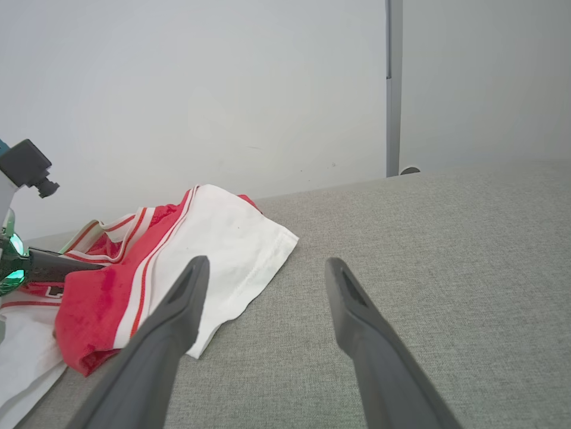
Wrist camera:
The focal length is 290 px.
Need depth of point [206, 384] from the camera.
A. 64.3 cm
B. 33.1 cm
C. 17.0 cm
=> C
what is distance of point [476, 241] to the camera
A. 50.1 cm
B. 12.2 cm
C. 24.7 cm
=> C
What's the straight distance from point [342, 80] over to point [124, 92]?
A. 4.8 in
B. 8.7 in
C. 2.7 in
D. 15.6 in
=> D
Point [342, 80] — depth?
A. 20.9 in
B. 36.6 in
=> A
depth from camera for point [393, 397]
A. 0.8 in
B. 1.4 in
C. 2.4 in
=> C
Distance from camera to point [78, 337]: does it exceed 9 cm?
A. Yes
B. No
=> A
